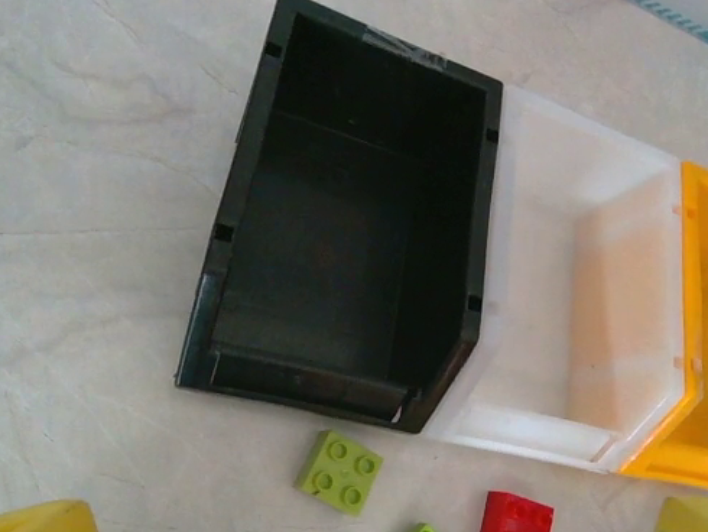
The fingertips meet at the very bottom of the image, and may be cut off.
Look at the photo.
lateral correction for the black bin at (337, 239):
left
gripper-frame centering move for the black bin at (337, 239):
left 1.9 centimeters / down 3.1 centimeters
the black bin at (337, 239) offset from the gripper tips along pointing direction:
23.9 centimeters
